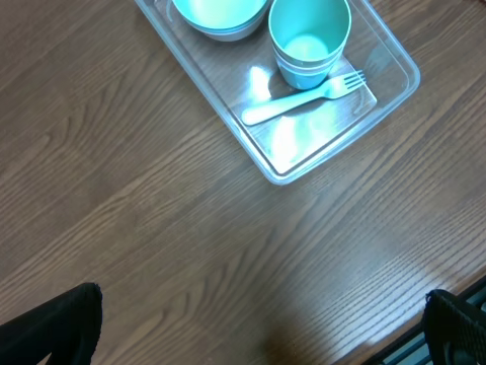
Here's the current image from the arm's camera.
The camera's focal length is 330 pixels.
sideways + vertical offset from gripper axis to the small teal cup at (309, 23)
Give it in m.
right by 0.049 meters, up by 0.071 meters
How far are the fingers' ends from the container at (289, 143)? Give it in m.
0.342 meters
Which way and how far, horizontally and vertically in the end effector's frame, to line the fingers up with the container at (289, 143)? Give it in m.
right by 0.031 meters, down by 0.069 meters
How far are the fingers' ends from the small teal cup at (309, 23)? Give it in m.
0.338 meters
